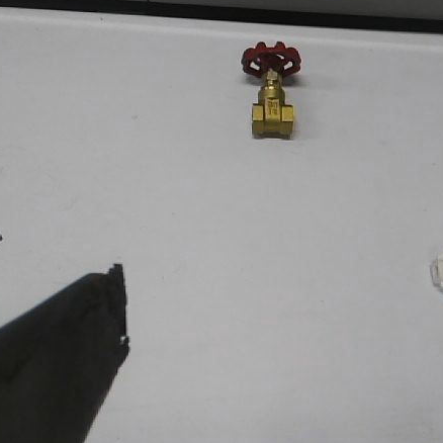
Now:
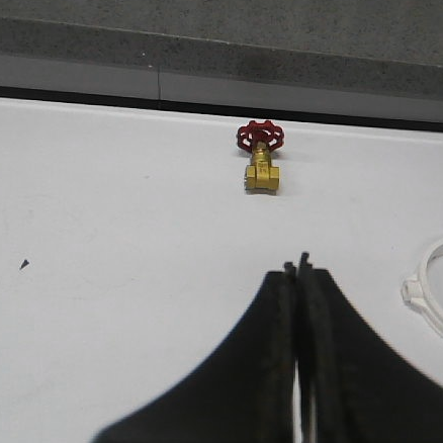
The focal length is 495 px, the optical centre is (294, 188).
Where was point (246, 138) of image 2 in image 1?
[254, 61]
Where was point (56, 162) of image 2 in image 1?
[27, 98]
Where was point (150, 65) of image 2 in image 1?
out of view
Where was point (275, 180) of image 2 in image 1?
[288, 123]
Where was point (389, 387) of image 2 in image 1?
on the gripper
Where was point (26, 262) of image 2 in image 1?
[0, 237]
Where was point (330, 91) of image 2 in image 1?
out of view
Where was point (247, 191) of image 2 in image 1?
[254, 135]
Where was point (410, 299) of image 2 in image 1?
[439, 283]
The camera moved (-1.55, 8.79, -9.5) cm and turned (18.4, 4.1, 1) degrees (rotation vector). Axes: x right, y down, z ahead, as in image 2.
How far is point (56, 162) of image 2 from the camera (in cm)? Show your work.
Match in image 1: (27, 98)
Lens distortion: small
Corrected for the turn = (27, 98) rotated by (-18.4, -4.1, -1) degrees = (-19, 263)
Parallax in y = 263 - 162 = 101 px
Pixels from centre = 263 - 188 = 75 px
Depth = (focal length · move down - pixels from centre · move ahead) / parallax = (495 · 8.79 - 75 · (-9.5)) / 101 = (4351.05 - (-712.5)) / 101 = 5063.55 / 101 = 50.1 cm
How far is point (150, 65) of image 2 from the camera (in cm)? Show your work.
Match in image 1: out of view, so can't triangulate
Depth ≈ 55.2 cm
